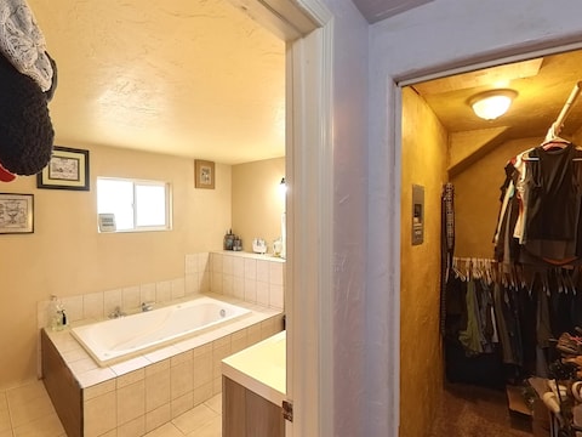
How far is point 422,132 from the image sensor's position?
1693 millimetres

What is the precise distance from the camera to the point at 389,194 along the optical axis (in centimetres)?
109

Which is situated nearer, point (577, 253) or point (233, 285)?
point (577, 253)

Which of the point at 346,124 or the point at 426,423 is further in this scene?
the point at 426,423

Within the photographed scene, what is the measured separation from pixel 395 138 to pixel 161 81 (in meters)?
1.25

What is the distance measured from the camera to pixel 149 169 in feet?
11.4

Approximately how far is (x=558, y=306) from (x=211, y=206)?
3.54 m

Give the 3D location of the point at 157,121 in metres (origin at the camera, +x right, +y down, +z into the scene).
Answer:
(-1.03, -0.74, 2.34)

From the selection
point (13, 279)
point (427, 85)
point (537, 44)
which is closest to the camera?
point (537, 44)

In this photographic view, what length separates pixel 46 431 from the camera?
6.80 feet

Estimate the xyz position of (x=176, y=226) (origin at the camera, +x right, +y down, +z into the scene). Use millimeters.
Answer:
(-1410, 95, 3752)

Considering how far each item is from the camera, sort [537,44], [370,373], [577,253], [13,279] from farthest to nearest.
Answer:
[13,279]
[577,253]
[370,373]
[537,44]

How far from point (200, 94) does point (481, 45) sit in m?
1.41

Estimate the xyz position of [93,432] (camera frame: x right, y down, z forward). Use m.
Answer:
(-1.23, 1.33, 1.89)

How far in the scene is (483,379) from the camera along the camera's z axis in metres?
2.71

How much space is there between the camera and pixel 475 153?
2.69 metres

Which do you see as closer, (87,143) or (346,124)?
(346,124)

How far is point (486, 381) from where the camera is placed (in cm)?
271

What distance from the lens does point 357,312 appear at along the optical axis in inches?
41.4

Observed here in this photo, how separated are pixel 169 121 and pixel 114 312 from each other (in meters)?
2.06

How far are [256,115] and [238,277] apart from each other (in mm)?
2136

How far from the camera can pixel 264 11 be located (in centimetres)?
75

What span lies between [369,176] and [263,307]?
2.73m
